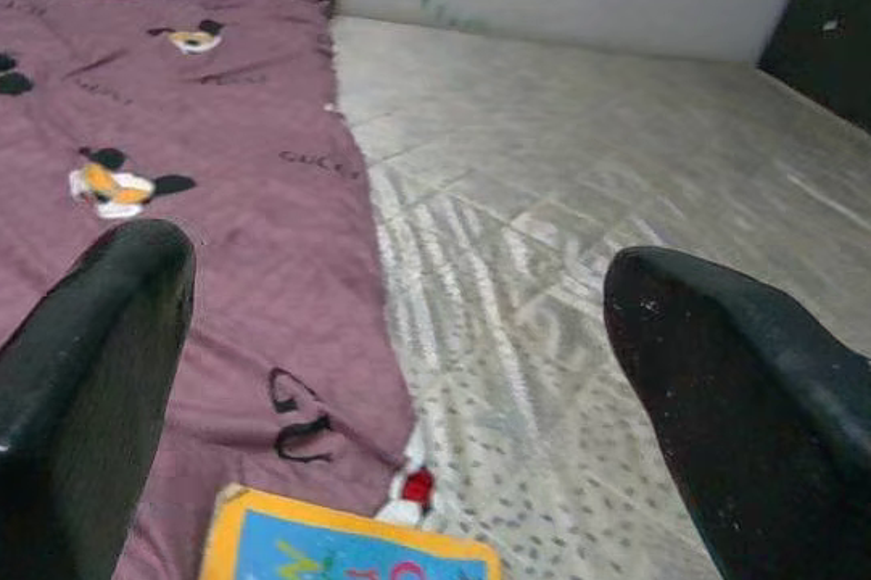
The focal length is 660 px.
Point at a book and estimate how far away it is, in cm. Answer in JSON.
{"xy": [276, 548], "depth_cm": 38.0}
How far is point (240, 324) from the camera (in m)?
0.540
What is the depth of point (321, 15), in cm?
124.0
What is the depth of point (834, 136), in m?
1.281
